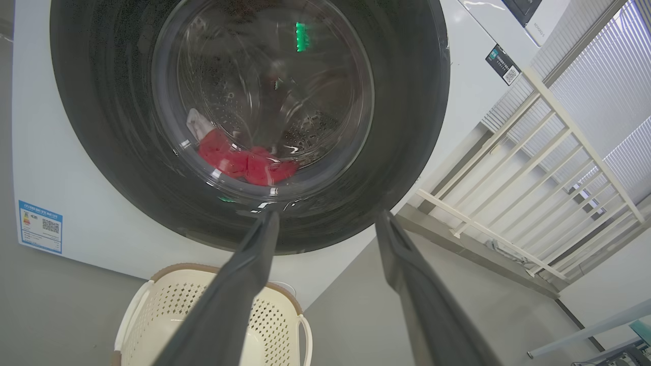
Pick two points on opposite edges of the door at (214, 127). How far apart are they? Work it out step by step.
Physical span: about 45.4 cm
Edge pixels: (72, 127), (441, 127)
Span in the image = 441 - 72 = 369 px
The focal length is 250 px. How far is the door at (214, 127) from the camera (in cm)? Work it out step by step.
Distance from the camera = focal length * physical span / span in the image = 250 * 45.4 / 369 = 30.8 cm
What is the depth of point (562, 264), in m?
2.014
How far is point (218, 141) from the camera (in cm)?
41.0
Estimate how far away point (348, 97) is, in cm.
35.7
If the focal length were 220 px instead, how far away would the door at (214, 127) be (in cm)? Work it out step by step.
Distance from the camera = focal length * physical span / span in the image = 220 * 45.4 / 369 = 27.1 cm
